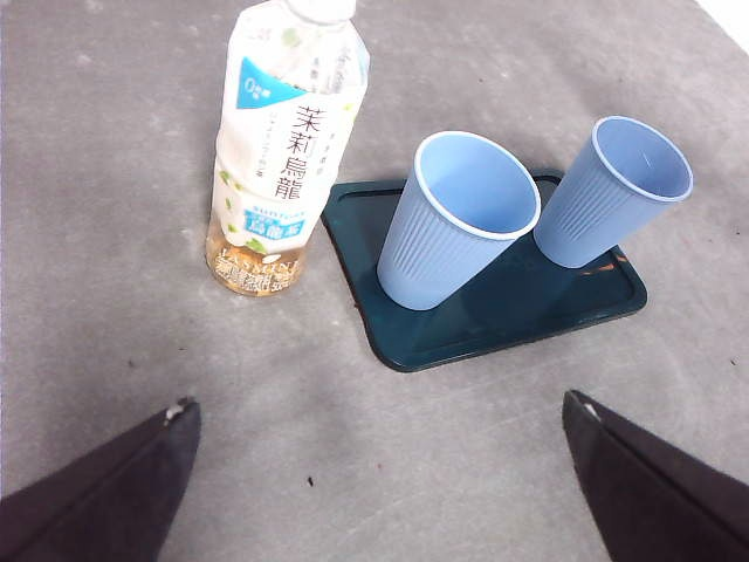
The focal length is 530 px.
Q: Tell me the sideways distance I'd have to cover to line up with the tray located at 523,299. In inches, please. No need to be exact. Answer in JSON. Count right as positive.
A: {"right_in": 5}
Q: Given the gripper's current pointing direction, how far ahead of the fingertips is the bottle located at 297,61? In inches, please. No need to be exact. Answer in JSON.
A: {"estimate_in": 5}
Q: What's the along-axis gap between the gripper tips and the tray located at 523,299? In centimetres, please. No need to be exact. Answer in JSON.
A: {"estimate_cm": 30}
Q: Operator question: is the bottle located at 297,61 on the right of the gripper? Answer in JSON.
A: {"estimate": false}
